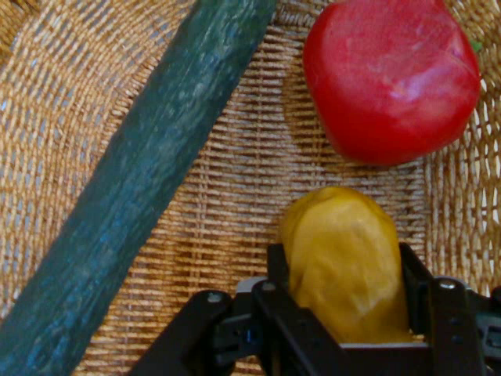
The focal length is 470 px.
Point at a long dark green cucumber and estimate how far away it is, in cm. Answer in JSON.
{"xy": [141, 203], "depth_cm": 21.0}
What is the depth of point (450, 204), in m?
0.226
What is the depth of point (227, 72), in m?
0.233
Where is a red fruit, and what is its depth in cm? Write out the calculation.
Location: (392, 78)
Edges: (307, 83), (480, 83)
Apparent size = 480 − 307 = 173 px
Physical size ≈ 6.7 cm
Depth = focal length × physical size ÷ apparent size = 470 × 6.7 ÷ 173 = 18.2 cm
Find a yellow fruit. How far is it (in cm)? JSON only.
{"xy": [345, 267], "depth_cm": 16.3}
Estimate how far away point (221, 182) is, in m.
0.250
